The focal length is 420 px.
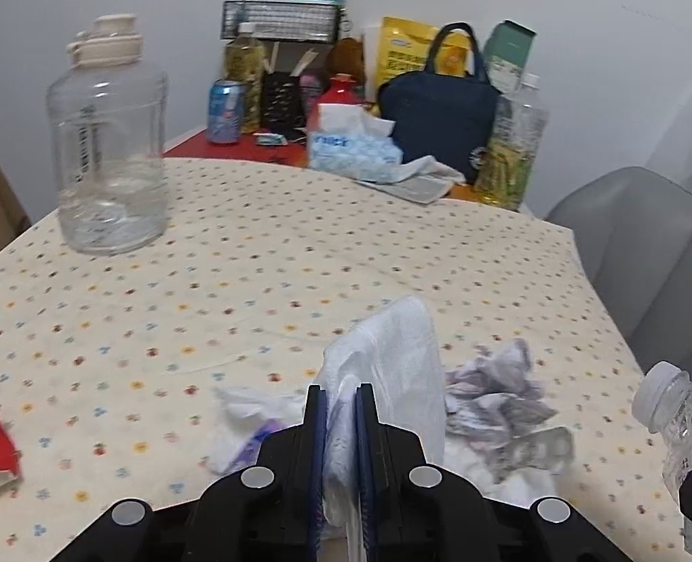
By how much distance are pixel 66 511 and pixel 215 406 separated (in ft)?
0.380

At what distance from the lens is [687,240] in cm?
54.2

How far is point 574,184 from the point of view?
1043 mm

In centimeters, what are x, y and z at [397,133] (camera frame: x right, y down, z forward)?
(9.1, -25.7, 69.5)

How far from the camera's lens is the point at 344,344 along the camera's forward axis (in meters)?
0.140

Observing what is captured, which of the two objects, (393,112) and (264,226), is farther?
(393,112)

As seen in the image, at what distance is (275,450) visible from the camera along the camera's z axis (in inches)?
3.46

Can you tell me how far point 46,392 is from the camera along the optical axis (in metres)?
0.217

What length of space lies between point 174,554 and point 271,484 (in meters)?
0.024

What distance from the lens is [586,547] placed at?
0.165ft

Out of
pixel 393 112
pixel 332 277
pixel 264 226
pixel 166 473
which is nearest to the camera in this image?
pixel 166 473

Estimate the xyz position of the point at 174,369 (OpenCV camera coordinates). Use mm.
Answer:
(-116, 60, 261)

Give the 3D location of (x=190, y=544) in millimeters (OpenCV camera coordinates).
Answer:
(-25, 42, 54)

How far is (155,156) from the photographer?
1.192 ft

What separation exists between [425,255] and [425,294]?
8.4 centimetres

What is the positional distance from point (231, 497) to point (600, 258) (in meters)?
0.760

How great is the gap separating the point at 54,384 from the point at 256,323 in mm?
160

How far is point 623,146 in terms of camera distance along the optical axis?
3.151 feet

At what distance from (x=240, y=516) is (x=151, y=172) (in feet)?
1.241

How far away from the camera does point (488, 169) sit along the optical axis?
65.5 centimetres

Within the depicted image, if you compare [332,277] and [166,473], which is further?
[332,277]

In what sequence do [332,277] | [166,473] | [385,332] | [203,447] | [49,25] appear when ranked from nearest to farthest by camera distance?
[385,332] < [166,473] < [203,447] < [332,277] < [49,25]

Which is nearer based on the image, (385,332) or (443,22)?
(385,332)
